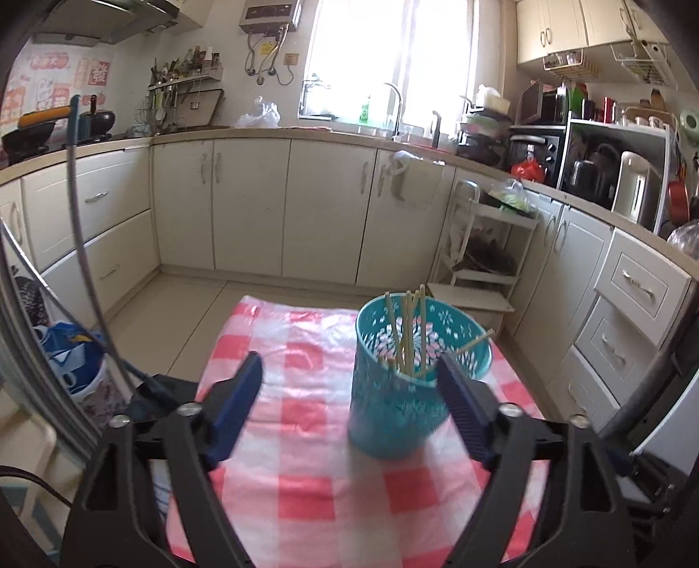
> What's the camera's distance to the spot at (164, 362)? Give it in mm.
805 millimeters
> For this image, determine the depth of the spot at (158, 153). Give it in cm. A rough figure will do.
97 centimeters
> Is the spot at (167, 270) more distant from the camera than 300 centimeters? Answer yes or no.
no
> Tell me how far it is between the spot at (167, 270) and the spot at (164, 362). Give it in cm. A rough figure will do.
70 centimeters
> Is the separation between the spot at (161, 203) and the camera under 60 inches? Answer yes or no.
yes
